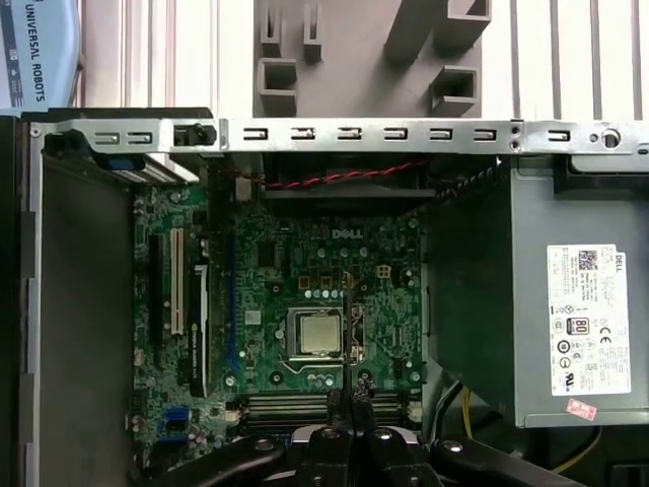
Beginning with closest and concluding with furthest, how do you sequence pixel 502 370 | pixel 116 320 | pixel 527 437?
1. pixel 502 370
2. pixel 116 320
3. pixel 527 437

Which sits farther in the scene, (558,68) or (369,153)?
(558,68)

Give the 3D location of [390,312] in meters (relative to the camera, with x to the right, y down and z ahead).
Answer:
(0.057, 0.056, 0.344)

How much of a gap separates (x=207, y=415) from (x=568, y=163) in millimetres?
316

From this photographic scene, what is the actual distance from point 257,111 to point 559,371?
300 mm

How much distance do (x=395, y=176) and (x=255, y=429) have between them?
0.248 meters

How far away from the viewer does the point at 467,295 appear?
26.7 centimetres

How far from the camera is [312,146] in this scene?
7.38 inches

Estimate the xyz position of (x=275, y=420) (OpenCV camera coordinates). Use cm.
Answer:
(-4.1, 14.5, 33.6)

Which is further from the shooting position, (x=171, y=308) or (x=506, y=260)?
(x=171, y=308)

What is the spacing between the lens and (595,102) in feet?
1.215

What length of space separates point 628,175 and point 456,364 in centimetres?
16.0

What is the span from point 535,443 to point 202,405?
294 mm

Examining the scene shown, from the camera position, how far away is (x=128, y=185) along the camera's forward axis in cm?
33.1

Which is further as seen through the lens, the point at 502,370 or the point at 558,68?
the point at 558,68

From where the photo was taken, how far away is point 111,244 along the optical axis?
0.306 meters

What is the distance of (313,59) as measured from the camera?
356 millimetres

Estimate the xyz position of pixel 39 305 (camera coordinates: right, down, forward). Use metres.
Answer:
(-0.134, 0.027, 0.187)

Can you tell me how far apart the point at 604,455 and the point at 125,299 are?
37.2 centimetres

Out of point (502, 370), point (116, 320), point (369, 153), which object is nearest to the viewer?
point (369, 153)

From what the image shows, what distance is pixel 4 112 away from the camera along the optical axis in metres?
0.317

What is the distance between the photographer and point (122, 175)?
297 millimetres

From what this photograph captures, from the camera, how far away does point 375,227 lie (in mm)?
346
